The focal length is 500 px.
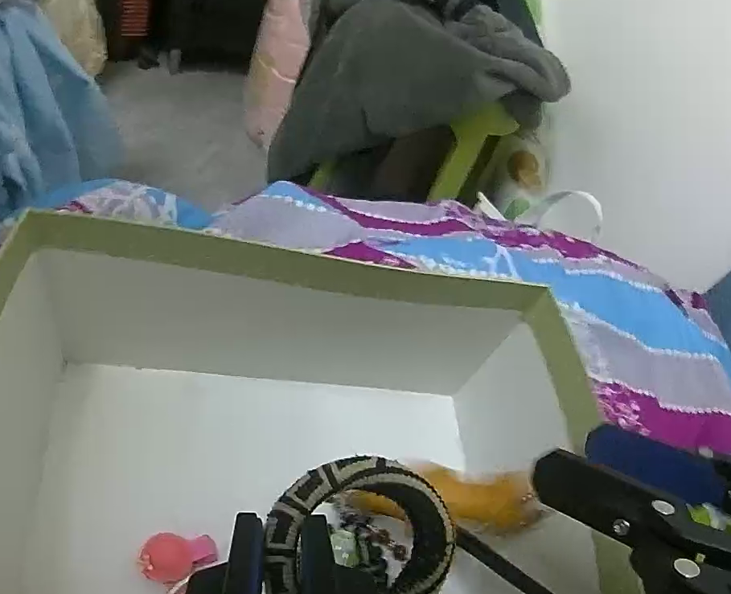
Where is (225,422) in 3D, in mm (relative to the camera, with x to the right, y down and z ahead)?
(-72, 64, 243)

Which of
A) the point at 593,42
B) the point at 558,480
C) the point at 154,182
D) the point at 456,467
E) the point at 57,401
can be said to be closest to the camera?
the point at 558,480

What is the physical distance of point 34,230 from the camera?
0.536 feet

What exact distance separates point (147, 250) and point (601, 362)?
0.376 metres

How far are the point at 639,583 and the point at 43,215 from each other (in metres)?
0.268

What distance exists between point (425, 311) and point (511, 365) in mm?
62

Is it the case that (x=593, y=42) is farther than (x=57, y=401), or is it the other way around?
(x=593, y=42)

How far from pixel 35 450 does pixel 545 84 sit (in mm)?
741

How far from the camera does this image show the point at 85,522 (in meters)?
0.183

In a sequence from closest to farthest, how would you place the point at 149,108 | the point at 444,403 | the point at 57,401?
the point at 57,401, the point at 444,403, the point at 149,108

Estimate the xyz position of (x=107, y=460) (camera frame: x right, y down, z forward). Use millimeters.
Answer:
(-124, 76, 207)

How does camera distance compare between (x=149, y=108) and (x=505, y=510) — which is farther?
(x=149, y=108)

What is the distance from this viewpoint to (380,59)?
69.9 cm

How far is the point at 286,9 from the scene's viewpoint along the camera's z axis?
94.1 cm

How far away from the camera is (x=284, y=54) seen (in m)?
0.985

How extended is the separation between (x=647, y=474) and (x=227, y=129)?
126.3 centimetres

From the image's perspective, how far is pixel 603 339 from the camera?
1.352 feet

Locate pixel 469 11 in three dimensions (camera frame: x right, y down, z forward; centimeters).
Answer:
(17.1, -43.4, 64.8)

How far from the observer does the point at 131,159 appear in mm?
1018

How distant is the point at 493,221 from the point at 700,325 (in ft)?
0.882

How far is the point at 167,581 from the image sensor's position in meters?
0.177

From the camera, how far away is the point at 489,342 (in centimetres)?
25.5

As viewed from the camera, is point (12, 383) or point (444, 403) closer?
point (12, 383)
